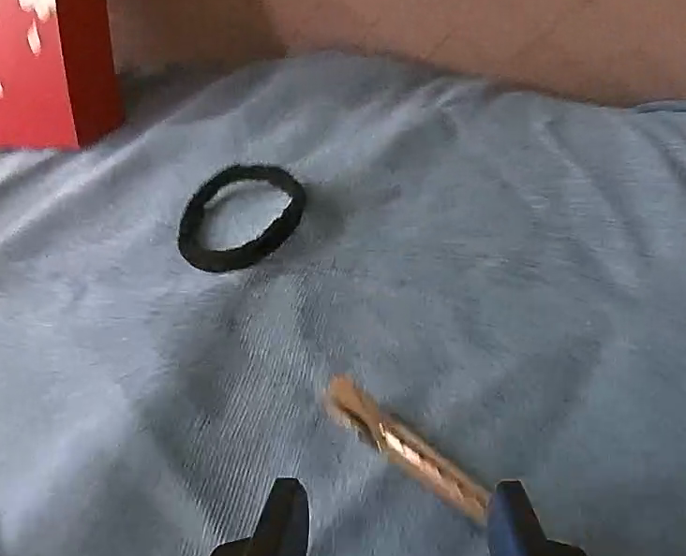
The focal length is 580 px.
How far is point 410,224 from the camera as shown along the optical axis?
0.204 m

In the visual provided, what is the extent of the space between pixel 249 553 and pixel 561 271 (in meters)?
0.133

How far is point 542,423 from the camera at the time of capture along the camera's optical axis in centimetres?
14.7

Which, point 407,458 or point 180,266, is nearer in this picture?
point 407,458

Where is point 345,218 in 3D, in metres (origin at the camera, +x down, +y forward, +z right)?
(-0.022, 0.210, 0.001)

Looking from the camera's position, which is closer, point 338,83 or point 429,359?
point 429,359

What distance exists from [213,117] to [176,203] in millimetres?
68

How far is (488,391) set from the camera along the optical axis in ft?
0.514

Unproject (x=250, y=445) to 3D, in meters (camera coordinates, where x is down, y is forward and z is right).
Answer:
(0.048, 0.160, -0.027)

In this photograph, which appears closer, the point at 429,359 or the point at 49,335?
the point at 429,359

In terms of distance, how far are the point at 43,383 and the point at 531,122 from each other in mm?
226

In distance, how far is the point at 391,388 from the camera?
163 mm

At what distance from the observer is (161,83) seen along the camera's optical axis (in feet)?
1.103

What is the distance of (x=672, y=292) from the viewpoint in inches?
6.36

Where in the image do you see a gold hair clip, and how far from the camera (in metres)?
(406,445), 0.149 metres

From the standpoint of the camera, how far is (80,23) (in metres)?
0.267

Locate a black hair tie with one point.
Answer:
(244, 217)

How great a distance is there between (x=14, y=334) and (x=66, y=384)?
0.048 meters

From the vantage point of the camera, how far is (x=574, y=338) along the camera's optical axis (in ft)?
0.529
